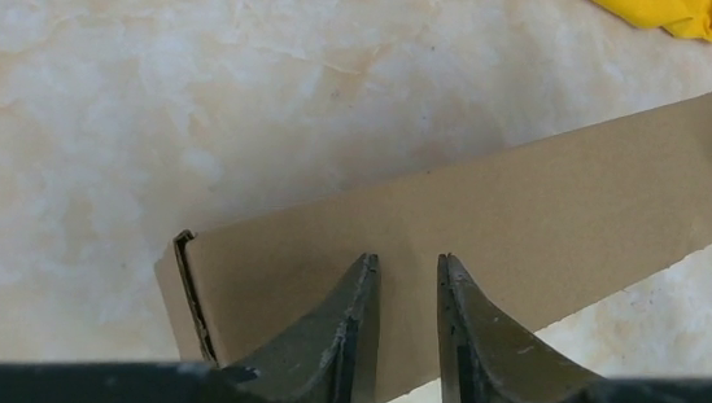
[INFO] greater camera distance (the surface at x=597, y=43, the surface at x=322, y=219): the surface at x=597, y=43
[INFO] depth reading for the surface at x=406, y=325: 6.3 inches
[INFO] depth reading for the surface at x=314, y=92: 14.5 inches
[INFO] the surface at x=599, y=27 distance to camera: 18.4 inches
